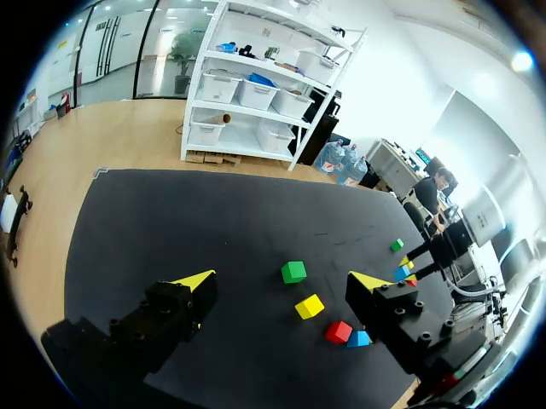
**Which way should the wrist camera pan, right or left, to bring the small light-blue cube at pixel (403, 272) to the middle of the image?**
Right.

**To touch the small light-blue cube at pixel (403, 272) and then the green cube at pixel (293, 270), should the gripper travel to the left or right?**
Left.

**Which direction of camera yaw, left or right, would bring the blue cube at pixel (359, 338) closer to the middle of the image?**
Right.

